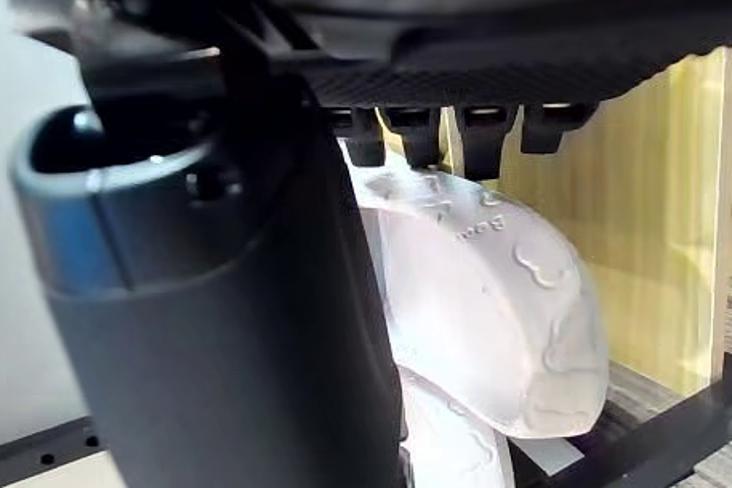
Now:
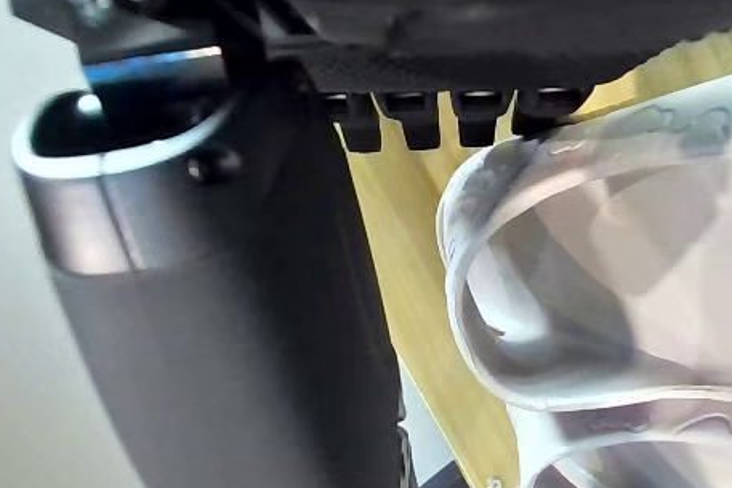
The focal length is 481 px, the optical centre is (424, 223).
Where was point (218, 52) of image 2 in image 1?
moved
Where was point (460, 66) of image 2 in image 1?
on the gripper
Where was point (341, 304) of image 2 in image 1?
on the gripper
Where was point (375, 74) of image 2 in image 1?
on the gripper
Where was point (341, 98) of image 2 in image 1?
on the gripper
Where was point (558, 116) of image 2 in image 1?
on the gripper
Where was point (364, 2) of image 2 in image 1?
on the gripper
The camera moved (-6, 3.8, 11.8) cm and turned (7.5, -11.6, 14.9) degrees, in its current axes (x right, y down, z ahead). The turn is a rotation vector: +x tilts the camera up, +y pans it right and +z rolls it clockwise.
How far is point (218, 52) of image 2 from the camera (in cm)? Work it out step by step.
In image 1: it moved, so can't triangulate
Estimated depth ≈ 5.1 cm
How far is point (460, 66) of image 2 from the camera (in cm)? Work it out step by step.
In image 1: it moves with the camera, so can't triangulate
Estimated depth ≈ 6.3 cm
